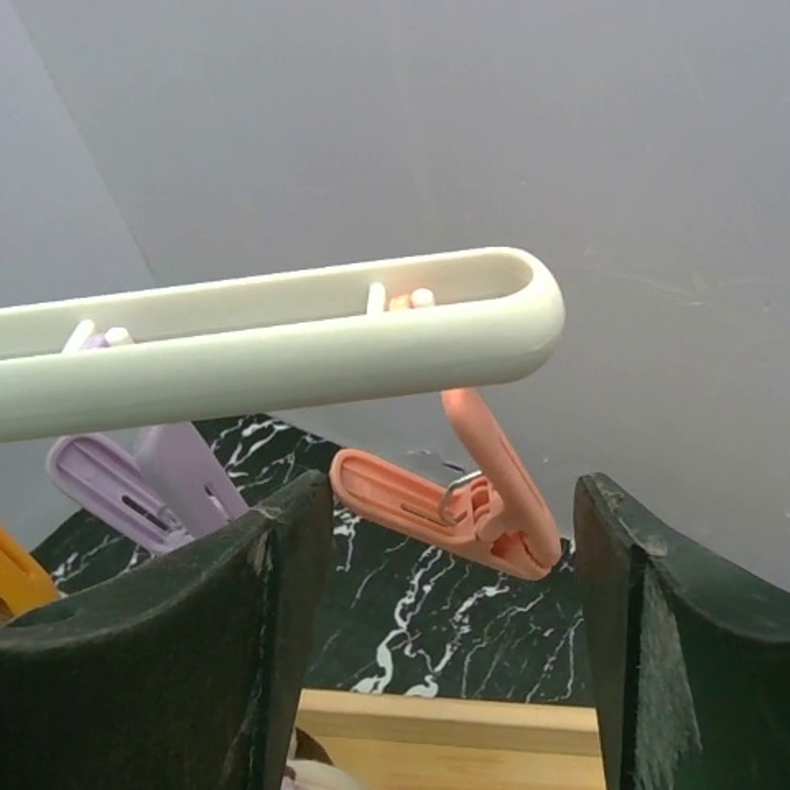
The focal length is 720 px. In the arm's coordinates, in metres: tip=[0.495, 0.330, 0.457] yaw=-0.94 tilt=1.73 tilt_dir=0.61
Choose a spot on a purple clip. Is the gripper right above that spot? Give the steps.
Purple clip: at (181, 469)
Where the gripper would land: (449, 486)
Gap right in the picture ≈ -0.053 m
Gap up in the picture ≈ -0.001 m
Picture right, in the arm's axes = (cos(yaw), sin(yaw)) = (cos(-0.94), sin(-0.94)) = (0.590, -0.808)
Picture up, in the arm's axes = (-sin(yaw), cos(yaw)) = (0.808, 0.590)
Move = gap right × picture right + gap up × picture up = -0.053 × (0.590, -0.808) + (-0.001) × (0.808, 0.590) = (-0.032, 0.042) m
Goal = tip + move = (0.495, 0.330) + (-0.032, 0.042) = (0.463, 0.372) m
Length of the move = √((-0.032)² + 0.042²) = 0.053 m
Lined up (within 0.02 m)? 0.053 ≥ 0.02, so no
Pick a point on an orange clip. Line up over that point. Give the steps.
Orange clip: at (483, 517)
Where the gripper would land: (449, 486)
Gap right in the picture ≈ 0.006 m
Gap up in the picture ≈ -0.001 m
Picture right, in the arm's axes = (cos(yaw), sin(yaw)) = (cos(-0.94), sin(-0.94)) = (0.590, -0.808)
Picture up, in the arm's axes = (-sin(yaw), cos(yaw)) = (0.808, 0.590)
Move = gap right × picture right + gap up × picture up = 0.006 × (0.590, -0.808) + (-0.001) × (0.808, 0.590) = (0.003, -0.005) m
Goal = tip + move = (0.495, 0.330) + (0.003, -0.005) = (0.498, 0.325) m
Length of the move = √(0.003² + (-0.005)²) = 0.006 m
Lined up to begin with (within 0.02 m)? 0.006 < 0.02, so yes
